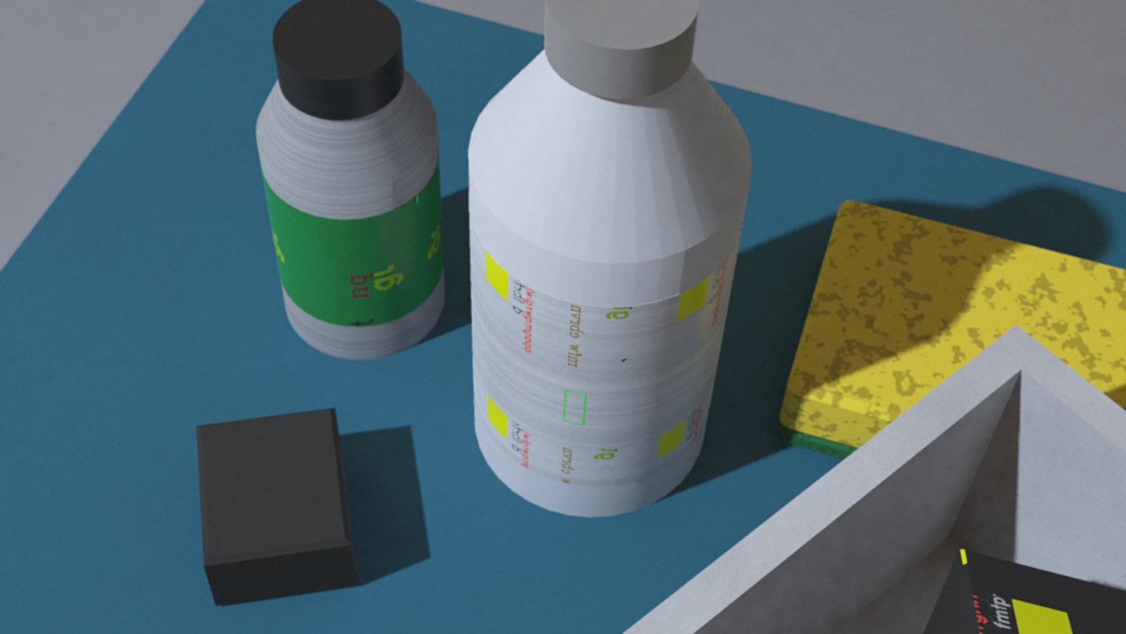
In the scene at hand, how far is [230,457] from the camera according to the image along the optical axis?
39.1 centimetres

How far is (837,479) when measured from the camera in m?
0.33

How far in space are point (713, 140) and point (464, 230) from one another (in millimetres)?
148

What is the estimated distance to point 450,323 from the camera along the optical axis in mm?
446

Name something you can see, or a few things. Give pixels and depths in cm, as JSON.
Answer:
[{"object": "block", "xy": [274, 507], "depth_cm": 38.2}]

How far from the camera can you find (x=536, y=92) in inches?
12.89

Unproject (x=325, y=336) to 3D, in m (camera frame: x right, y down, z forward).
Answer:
(-0.064, 0.005, 0.432)

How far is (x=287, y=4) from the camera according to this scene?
0.52 m

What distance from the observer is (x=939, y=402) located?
34.3 centimetres

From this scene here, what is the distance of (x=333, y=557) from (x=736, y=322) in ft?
0.45

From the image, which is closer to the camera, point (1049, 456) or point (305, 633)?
point (1049, 456)

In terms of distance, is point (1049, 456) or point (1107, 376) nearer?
point (1049, 456)

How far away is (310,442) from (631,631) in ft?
0.39

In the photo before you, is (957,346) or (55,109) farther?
(55,109)

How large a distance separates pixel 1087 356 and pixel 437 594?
0.18 meters

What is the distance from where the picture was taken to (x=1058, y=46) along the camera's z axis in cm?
185.3

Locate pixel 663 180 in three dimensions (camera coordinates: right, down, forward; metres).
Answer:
(0.020, -0.028, 0.325)

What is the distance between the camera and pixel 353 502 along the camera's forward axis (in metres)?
0.41
